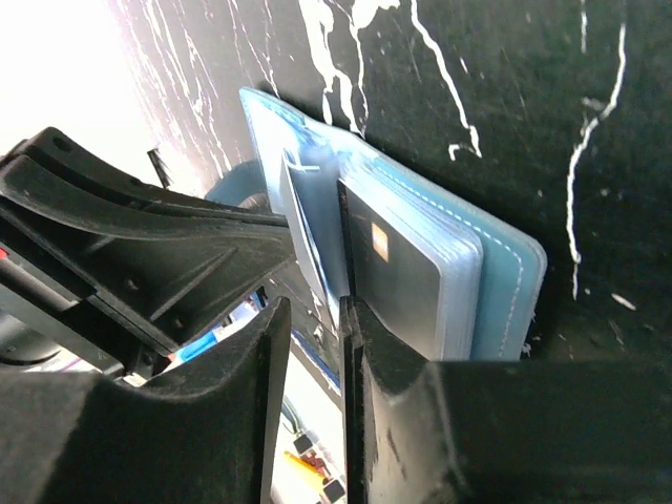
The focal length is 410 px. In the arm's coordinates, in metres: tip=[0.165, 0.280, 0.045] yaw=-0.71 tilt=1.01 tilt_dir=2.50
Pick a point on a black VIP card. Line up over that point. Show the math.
Black VIP card: pixel (395, 278)
Going straight down, the gripper lands at: (363, 275)
Offset right in the image ~ 0.016 m
Offset up in the image ~ 0.021 m
Image right, in the arm's axes = (cos(yaw), sin(yaw)) = (cos(-0.71), sin(-0.71)) = (0.758, -0.652)
Image up, in the arm's axes = (-sin(yaw), cos(yaw)) = (0.652, 0.758)
Move = offset right * image right + offset up * image up = 0.016 * (0.758, -0.652) + 0.021 * (0.652, 0.758) = (0.026, 0.005) m
New position = tip + move = (0.165, 0.280) + (0.026, 0.005) = (0.191, 0.285) m
Length of the move = sqrt(0.026**2 + 0.005**2) = 0.026 m
Lined up already (within 0.02 m)? 0.026 >= 0.02, so no
